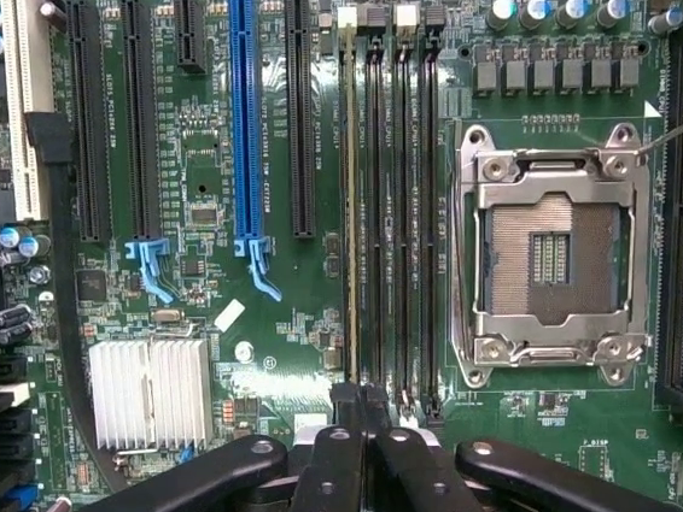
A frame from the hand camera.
In the actual world, the spot at pixel column 594, row 412 is how far from the ram located at column 348, row 198?
a) 13.3 centimeters
b) 18.8 centimeters
Answer: a)
Estimate the camera's range to the spot at pixel column 227, row 471.
a) 13.9 centimeters
b) 9.0 centimeters
c) 5.9 centimeters
d) 3.8 centimeters
Answer: b)
Is the silver heatsink located at column 150, row 394 in excess of 8.5 centimeters from the lens?
a) Yes
b) No
Answer: a)
I want to know how far the silver heatsink located at column 150, row 394 is from the spot at pixel column 227, row 471.
a) 7.8 centimeters
b) 11.3 centimeters
c) 16.4 centimeters
Answer: b)
